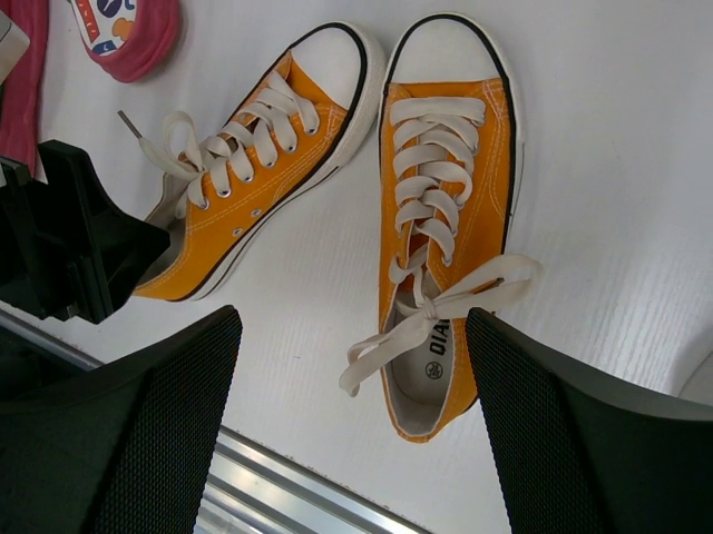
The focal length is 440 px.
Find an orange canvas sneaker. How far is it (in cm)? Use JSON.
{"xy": [451, 130], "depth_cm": 23.9}
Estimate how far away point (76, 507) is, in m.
0.069
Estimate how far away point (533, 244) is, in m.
0.275
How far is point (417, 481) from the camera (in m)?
0.305
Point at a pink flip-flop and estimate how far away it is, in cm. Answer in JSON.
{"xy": [129, 36], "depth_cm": 33.4}
